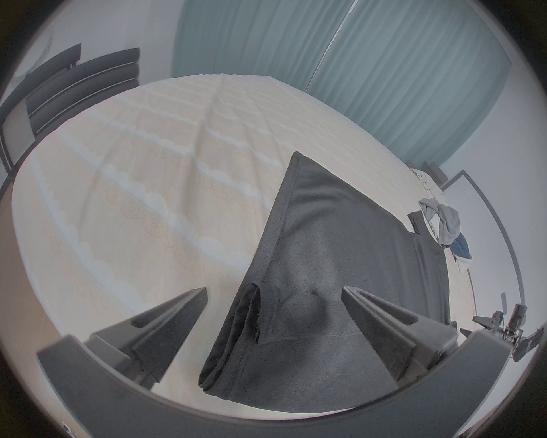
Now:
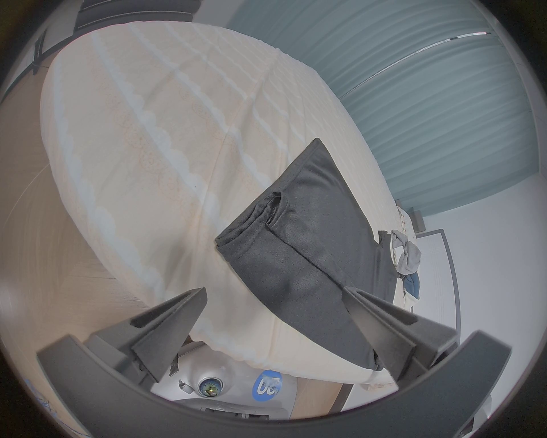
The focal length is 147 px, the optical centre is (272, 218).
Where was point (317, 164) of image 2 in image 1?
[307, 187]
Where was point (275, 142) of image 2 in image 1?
[240, 193]
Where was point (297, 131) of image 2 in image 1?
[267, 157]
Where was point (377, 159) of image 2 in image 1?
[370, 131]
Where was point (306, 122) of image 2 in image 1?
[276, 138]
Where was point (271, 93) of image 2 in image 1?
[221, 128]
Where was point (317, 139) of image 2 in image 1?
[296, 154]
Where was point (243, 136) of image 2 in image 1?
[193, 212]
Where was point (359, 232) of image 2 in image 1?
[389, 239]
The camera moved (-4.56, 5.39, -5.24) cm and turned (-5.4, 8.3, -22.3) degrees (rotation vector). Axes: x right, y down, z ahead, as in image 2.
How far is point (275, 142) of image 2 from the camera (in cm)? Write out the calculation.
Same point in image 1: (240, 193)
Lens distortion: too large to triangulate
Depth ~ 20.3 cm
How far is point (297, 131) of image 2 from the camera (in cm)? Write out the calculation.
Same point in image 1: (267, 157)
Lens distortion: too large to triangulate
Depth ~ 25.8 cm
